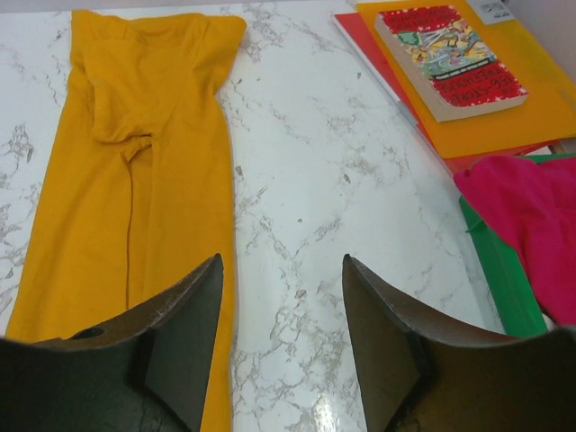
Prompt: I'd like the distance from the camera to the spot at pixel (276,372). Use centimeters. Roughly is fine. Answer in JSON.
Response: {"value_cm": 33}

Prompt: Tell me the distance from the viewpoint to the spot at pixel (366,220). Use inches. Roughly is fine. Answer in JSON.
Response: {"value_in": 16}

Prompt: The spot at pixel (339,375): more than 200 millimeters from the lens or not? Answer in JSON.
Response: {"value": true}

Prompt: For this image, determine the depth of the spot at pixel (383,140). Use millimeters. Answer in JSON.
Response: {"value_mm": 449}

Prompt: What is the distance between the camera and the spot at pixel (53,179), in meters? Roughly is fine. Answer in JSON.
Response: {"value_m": 0.39}

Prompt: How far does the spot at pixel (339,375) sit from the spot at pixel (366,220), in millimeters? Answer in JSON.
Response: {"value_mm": 166}

